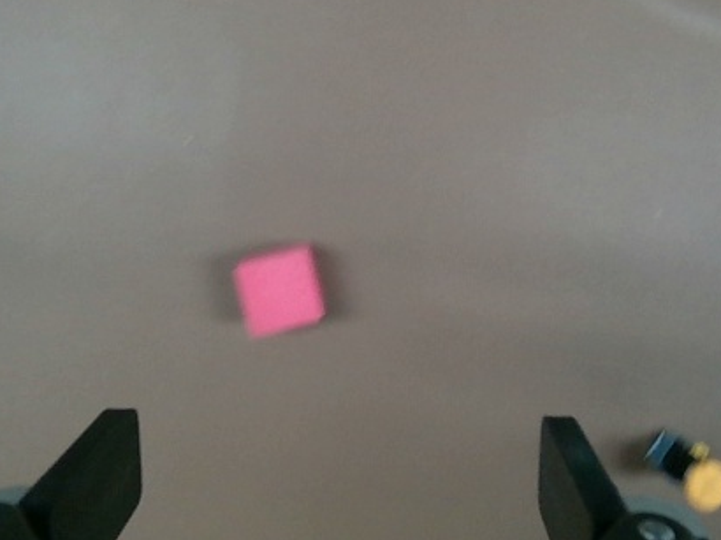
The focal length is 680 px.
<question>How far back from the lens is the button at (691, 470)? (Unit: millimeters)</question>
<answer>580</answer>
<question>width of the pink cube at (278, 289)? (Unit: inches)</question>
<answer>2.7</answer>
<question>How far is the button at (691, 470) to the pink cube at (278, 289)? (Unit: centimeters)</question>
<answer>38.5</answer>
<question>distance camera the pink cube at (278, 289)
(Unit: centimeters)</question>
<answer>55.0</answer>
